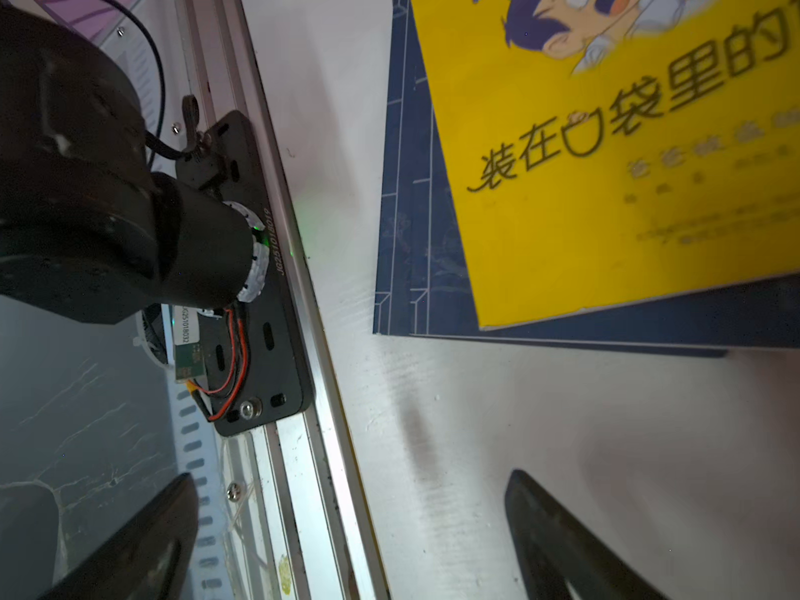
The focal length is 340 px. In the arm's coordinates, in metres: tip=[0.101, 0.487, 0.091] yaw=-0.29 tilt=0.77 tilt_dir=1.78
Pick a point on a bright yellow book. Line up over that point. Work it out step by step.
Bright yellow book: at (645, 128)
Going straight down, the gripper lands at: (423, 440)
Error right in the image ≈ 0.088 m
Error up in the image ≈ 0.106 m
Image right, in the arm's axes = (cos(yaw), sin(yaw)) = (cos(-0.29), sin(-0.29)) = (0.958, -0.286)
Image up, in the arm's axes = (-sin(yaw), cos(yaw)) = (0.286, 0.958)
Move = error right × image right + error up × image up = 0.088 × (0.958, -0.286) + 0.106 × (0.286, 0.958) = (0.115, 0.076) m
Target = tip + move = (0.101, 0.487) + (0.115, 0.076) = (0.216, 0.563) m
Length of the move = √(0.115² + 0.076²) = 0.138 m
Lined up already (within 0.02 m)? 0.138 ≥ 0.02, so no
